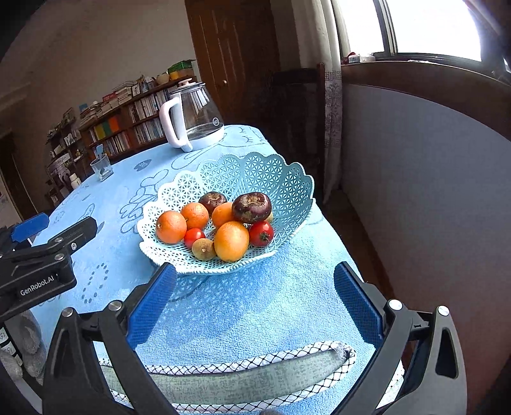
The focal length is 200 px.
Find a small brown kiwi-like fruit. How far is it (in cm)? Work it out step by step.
Position in the image: (203, 248)
Opposite edges: (200, 238), (206, 260)
Apparent span = sqrt((206 - 200)^2 + (260 - 238)^2) = 23 px
Real span: about 2.5 cm
Distance = focal length * real span / apparent span = 200 * 2.5 / 23 = 21.7 cm
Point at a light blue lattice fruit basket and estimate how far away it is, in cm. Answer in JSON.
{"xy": [233, 176], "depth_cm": 30.9}
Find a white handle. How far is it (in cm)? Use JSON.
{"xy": [181, 141], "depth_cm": 47.9}
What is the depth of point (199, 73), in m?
1.548
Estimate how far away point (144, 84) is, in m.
1.434
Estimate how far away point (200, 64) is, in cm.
148.8
